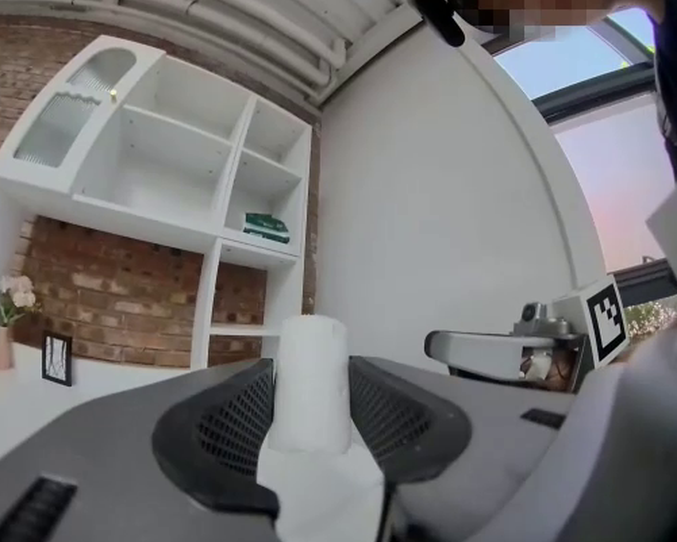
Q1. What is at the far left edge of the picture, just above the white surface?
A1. Pale flowers in a pinkish vase

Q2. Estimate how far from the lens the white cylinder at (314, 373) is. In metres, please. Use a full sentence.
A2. The depth of the white cylinder at (314, 373) is 0.105 meters.

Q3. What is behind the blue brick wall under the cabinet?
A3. The brick wall is reddish-brown, not blue, and what's behind it can't be seen.

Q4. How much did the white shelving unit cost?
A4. The photo can't show its price.

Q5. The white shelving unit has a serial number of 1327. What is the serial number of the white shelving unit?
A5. The white shelving unit's serial number is 1327.

